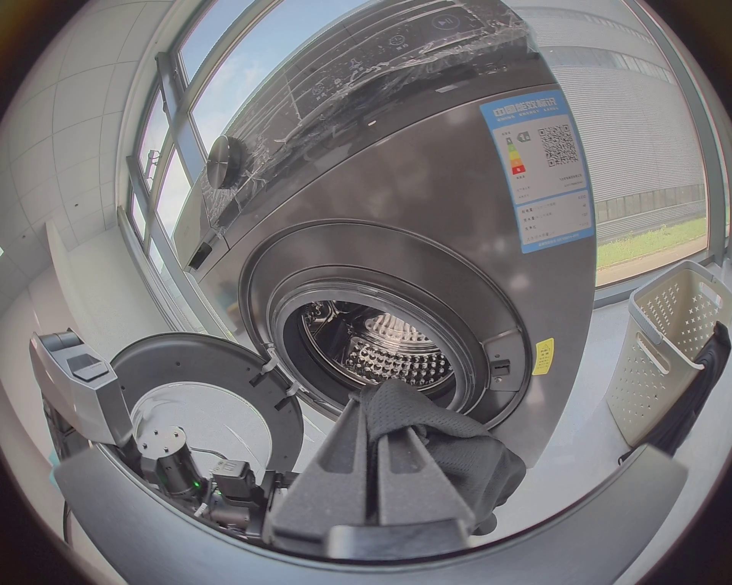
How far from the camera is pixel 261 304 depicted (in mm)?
292

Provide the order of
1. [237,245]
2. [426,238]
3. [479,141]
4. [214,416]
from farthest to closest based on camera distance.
[214,416], [237,245], [426,238], [479,141]

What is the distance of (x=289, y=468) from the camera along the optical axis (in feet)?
1.191

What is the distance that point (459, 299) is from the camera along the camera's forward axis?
174mm

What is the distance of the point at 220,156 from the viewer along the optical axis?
158 mm

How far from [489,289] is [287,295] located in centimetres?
23.4

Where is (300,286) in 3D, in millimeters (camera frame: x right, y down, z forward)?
(-82, -6, 238)

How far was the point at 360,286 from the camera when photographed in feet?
0.669

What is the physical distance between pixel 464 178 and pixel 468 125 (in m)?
0.038

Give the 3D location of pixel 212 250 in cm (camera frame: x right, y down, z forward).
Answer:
(-23.9, -6.5, 25.6)

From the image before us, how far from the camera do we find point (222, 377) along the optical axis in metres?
0.297

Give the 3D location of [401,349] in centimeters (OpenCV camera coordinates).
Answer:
(9.5, 15.5, 51.5)

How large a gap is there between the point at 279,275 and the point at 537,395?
373 mm

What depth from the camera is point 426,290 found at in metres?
0.184

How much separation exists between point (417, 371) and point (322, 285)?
331 mm

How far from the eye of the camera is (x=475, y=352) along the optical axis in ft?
0.656

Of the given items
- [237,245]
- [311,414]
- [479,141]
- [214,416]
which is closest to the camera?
[479,141]

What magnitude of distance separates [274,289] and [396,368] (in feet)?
1.166

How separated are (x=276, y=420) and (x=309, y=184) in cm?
43.9

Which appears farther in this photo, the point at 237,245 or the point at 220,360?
the point at 220,360

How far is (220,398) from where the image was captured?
291 millimetres

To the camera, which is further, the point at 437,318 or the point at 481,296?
the point at 437,318

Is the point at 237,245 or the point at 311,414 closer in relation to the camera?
the point at 237,245
